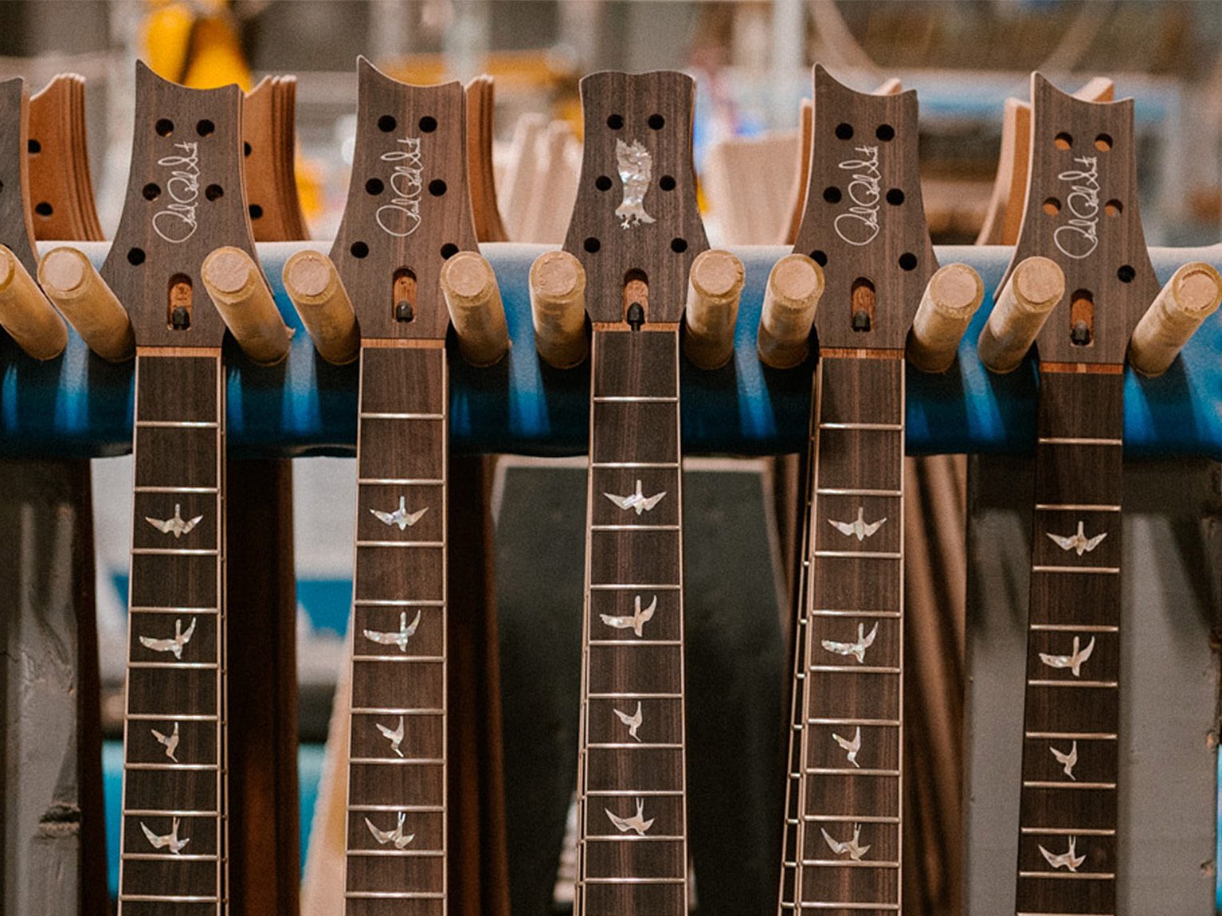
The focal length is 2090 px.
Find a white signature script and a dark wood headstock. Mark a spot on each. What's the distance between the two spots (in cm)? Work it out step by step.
White signature script: at (1080, 209), depth ≈ 105.8 cm
Dark wood headstock: at (1086, 224), depth ≈ 105.7 cm
Difference in the image plane ≈ 0.8 cm
Depth difference = 105.8 − 105.7 = 0.1 cm
Distance = √(difference in the image plane² + depth difference²) = √(0.8² + 0.1²) = 0.8 cm
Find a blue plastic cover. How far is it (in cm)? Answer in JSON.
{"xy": [523, 390], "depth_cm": 107.2}
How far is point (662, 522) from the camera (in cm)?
103.6
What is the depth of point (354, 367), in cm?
107.4
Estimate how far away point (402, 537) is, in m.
1.046
